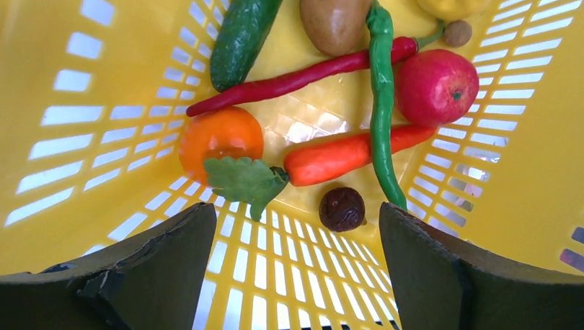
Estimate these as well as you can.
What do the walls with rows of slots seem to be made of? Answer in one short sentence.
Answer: They seem to be made of plastic.
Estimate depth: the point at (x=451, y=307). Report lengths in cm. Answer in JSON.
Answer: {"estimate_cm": 7.6}
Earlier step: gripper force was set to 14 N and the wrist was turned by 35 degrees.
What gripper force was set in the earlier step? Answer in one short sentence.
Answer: The gripper force was set to 14 N.
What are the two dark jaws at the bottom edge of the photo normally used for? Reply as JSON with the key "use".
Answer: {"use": "gripping and picking up objects"}
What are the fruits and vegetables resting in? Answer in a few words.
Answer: A yellow basket
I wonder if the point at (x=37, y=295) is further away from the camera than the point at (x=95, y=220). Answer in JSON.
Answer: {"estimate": false}
